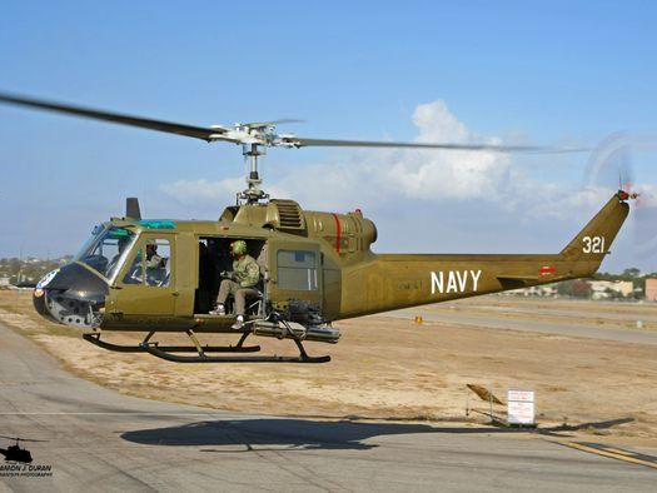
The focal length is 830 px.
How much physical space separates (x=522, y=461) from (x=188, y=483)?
22.6ft

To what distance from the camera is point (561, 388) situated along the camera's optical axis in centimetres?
3184

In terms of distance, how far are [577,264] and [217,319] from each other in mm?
9526

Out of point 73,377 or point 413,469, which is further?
point 73,377

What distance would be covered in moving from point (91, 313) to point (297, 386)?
15404 millimetres

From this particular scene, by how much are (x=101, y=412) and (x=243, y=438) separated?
5035 millimetres

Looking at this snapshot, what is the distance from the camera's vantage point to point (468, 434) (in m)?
20.1

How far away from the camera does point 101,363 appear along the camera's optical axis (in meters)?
34.5

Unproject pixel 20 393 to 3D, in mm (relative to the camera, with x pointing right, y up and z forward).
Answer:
(-9027, -4312, 24532)

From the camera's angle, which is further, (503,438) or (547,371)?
(547,371)

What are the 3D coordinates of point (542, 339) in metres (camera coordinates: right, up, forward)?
(14.90, -6.49, 58.08)

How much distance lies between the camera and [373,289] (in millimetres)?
17761

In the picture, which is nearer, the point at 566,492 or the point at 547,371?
the point at 566,492

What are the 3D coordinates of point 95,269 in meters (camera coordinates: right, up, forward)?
(-4.02, -0.40, 14.46)

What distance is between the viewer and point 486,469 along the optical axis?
1532 cm

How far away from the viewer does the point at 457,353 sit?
150ft

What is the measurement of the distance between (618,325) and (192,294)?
70.7 meters

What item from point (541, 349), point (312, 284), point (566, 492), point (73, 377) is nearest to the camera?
point (566, 492)

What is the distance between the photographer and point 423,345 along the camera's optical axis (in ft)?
165

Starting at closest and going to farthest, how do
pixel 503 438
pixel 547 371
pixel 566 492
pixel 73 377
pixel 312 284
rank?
pixel 566 492 → pixel 312 284 → pixel 503 438 → pixel 73 377 → pixel 547 371

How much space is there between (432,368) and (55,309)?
25448mm

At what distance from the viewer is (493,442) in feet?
62.3

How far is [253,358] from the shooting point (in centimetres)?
1472
